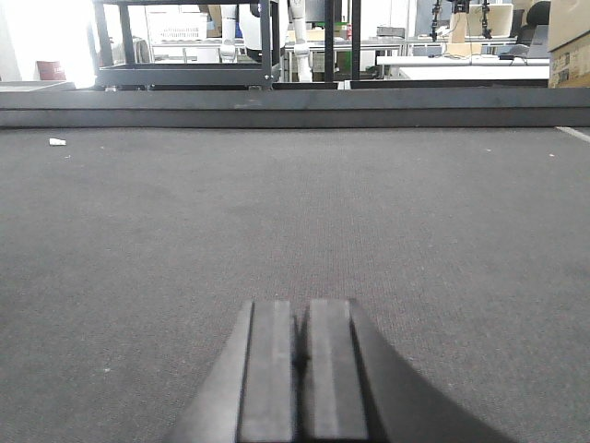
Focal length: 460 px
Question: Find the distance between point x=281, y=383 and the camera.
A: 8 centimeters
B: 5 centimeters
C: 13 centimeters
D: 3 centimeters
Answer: A

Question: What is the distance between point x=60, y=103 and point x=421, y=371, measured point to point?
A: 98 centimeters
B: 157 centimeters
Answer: A

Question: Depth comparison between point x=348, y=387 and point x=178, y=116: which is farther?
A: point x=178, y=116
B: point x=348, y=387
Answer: A

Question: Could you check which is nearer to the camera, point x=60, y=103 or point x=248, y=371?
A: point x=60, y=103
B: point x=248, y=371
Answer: B

